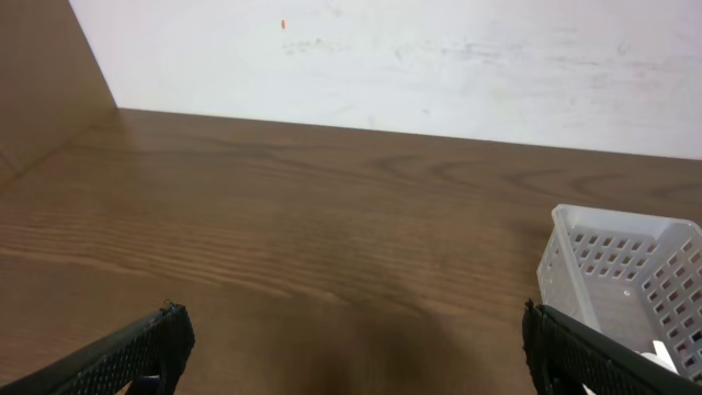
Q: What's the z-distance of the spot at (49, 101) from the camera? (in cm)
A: It's 55.5 cm away.
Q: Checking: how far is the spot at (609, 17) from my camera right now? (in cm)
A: Roughly 45.7 cm.
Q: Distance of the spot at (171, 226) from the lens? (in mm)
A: Maybe 446 mm.
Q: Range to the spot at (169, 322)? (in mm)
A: About 87 mm from the camera.
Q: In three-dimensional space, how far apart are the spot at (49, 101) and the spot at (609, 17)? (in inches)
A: Roughly 32.3 in.
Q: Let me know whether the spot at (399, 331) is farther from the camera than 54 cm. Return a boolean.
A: False
